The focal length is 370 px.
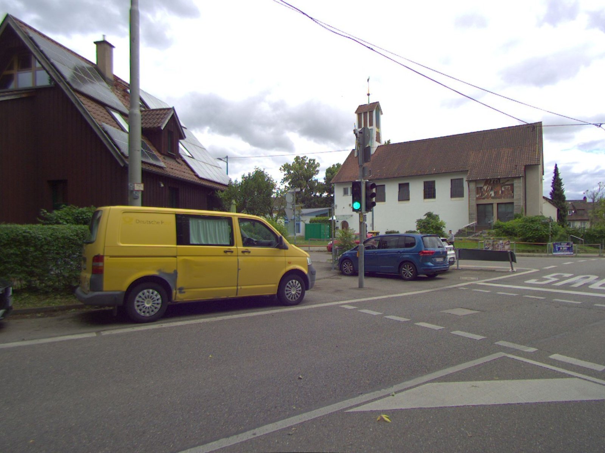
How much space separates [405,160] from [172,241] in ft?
152

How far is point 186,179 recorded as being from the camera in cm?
1723

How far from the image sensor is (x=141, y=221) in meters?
6.44

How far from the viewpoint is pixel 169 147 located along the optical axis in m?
17.3

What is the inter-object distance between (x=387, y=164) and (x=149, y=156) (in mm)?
37859

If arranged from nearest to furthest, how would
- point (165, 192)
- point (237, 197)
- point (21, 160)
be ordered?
point (21, 160) → point (165, 192) → point (237, 197)

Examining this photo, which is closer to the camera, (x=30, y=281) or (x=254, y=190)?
(x=30, y=281)

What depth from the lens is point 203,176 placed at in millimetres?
18897

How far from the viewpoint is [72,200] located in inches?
540

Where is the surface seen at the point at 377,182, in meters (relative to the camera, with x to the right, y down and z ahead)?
(10.12, -5.75, 50.20)

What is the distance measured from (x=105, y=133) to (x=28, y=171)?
11.9 feet

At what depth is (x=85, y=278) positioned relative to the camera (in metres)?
6.06

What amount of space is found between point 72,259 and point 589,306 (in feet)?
36.3

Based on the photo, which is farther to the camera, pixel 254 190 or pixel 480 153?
pixel 480 153

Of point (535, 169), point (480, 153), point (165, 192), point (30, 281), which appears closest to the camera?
point (30, 281)

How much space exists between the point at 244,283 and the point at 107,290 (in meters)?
2.45

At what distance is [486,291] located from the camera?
9.55 m

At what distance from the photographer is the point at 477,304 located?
7752 mm

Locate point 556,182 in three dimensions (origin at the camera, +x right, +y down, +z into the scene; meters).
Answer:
(52.23, -8.79, 76.10)

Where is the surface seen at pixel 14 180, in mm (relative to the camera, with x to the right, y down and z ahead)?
(-10439, -1597, 13577)

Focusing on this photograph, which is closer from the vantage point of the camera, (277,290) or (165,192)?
(277,290)

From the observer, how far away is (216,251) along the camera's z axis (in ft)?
23.3

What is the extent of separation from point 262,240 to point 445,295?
469 cm
